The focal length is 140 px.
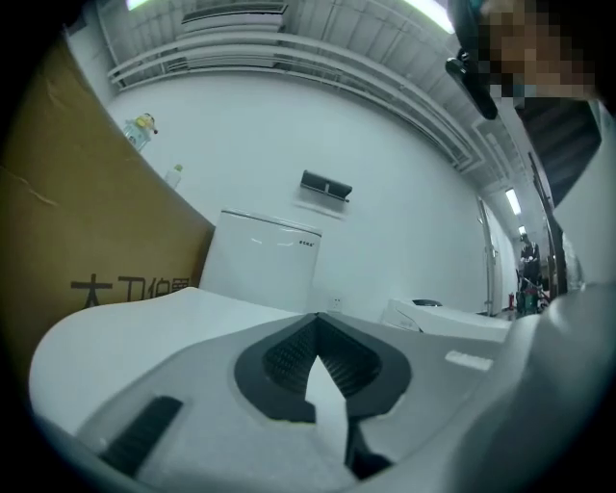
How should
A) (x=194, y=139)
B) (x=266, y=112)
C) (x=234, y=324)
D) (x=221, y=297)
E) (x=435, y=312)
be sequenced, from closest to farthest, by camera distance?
(x=234, y=324)
(x=221, y=297)
(x=435, y=312)
(x=194, y=139)
(x=266, y=112)

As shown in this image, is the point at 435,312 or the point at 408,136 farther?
the point at 408,136

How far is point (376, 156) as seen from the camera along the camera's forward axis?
104.2cm

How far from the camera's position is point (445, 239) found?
3.557ft

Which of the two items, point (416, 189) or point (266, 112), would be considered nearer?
point (266, 112)

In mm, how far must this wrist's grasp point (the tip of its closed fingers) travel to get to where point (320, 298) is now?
635

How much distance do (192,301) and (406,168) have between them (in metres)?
1.656

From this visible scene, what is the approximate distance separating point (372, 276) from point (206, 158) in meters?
1.235

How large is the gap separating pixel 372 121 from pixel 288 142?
102.4 cm

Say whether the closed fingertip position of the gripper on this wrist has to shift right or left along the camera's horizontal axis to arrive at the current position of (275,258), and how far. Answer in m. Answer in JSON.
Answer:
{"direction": "left", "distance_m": 0.124}

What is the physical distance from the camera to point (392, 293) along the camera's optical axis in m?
0.815

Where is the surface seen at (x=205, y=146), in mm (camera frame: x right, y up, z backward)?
(-693, 625, -711)

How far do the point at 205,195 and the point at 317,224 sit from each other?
635 mm

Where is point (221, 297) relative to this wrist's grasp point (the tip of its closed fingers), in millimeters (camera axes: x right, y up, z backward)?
(-252, -92, -231)

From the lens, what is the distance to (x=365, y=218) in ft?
2.869

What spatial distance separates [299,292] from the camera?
0.442 meters

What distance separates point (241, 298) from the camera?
397 millimetres

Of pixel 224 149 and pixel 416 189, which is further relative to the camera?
pixel 416 189

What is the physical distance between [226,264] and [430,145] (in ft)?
8.704

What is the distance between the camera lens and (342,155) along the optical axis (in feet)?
3.082

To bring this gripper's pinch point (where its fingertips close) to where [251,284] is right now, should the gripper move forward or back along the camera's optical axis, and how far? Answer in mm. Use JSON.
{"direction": "forward", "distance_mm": 304}

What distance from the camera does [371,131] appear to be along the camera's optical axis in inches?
44.18

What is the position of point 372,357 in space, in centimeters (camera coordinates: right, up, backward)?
(2.9, -5.5, -5.6)

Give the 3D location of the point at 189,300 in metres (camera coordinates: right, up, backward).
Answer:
(-0.280, -0.131, -0.258)

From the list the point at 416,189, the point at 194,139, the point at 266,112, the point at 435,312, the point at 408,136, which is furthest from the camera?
the point at 408,136

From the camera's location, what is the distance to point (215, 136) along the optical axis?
29.17 inches

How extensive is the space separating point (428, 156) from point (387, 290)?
178.3 cm
